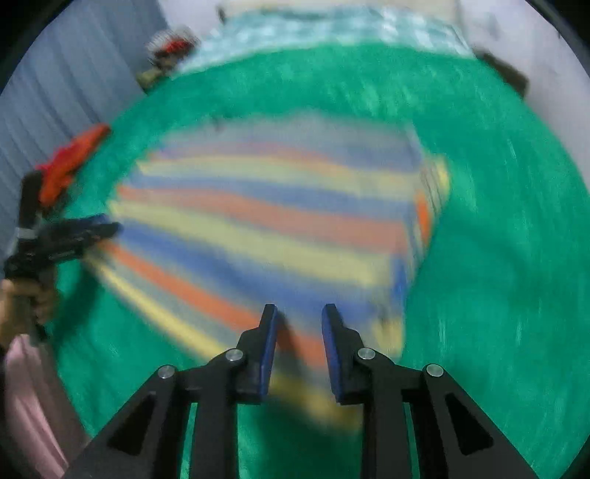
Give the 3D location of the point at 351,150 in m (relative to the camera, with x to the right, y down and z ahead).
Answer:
(0.049, -0.101, 0.204)

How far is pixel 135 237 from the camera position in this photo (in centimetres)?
20.8

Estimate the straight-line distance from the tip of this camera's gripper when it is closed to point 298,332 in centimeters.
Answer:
1.3

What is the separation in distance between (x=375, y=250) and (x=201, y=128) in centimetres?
33.9

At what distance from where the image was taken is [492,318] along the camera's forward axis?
111 mm

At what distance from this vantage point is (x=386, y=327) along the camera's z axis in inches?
4.96

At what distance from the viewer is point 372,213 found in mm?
163

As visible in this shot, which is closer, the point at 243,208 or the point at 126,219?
the point at 243,208

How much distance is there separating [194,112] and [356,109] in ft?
1.100

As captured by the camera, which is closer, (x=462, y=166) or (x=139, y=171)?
(x=462, y=166)

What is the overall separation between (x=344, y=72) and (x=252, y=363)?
0.490 meters

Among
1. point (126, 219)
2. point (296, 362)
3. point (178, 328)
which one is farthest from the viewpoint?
point (126, 219)

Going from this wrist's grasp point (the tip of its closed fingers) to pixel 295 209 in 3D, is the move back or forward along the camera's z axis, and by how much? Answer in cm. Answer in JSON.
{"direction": "forward", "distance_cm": 4.9}

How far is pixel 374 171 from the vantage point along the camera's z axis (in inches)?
7.29

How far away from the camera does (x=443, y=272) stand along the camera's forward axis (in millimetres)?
136

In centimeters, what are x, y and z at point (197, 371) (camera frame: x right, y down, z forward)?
(-3.8, 4.4, 7.0)

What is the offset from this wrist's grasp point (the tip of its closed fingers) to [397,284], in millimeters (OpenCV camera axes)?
(60, -17, 8)

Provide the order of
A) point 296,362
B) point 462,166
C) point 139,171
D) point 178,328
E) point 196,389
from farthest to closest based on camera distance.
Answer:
point 139,171 > point 462,166 > point 178,328 > point 296,362 > point 196,389

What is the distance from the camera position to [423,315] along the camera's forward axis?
0.126 metres

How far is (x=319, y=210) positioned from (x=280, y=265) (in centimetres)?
5.3

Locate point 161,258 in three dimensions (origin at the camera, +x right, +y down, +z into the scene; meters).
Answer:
(-0.131, 0.004, 0.185)

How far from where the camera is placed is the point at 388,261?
14.4 cm

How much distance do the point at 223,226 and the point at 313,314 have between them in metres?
0.106

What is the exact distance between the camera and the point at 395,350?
0.119 meters

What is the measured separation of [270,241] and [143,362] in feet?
0.497

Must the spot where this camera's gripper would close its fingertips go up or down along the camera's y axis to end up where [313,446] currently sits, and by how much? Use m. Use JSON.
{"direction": "down", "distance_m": 0.078}
